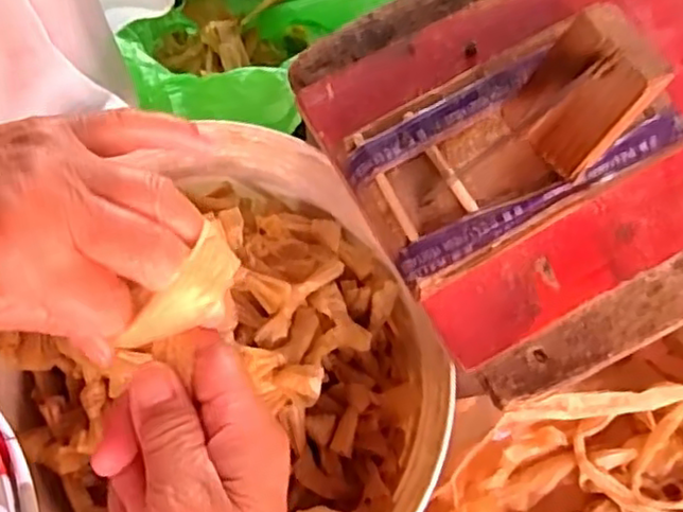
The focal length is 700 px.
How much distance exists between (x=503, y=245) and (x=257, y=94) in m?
0.337

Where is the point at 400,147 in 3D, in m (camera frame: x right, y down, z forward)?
(0.028, -0.053, 0.348)

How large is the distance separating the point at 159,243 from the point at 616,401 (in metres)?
0.532

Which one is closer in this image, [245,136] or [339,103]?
[339,103]

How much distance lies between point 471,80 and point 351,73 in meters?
0.063

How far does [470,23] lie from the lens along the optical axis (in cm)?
39.0

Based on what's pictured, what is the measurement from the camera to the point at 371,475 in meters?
0.451

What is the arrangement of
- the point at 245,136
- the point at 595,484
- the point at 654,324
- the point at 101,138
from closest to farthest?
the point at 101,138
the point at 654,324
the point at 245,136
the point at 595,484

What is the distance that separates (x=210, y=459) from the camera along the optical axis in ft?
0.831

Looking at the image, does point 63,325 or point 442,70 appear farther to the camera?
point 442,70

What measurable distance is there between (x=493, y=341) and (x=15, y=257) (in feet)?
0.738

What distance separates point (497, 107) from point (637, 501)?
1.743ft

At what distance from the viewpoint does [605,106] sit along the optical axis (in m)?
0.312

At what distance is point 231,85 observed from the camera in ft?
2.002

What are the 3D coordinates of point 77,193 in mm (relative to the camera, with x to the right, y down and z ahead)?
(-95, -23, 245)

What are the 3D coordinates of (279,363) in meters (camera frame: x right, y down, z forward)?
(-0.039, 0.066, 0.436)

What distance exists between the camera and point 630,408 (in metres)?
0.660

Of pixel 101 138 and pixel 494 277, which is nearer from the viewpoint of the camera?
pixel 101 138

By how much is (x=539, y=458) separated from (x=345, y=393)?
0.358 meters

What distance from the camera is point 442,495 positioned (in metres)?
0.627

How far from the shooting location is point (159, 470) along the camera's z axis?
0.809 feet

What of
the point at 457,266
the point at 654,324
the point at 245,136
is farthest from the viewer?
the point at 245,136

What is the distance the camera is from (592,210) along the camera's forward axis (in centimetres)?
37.4
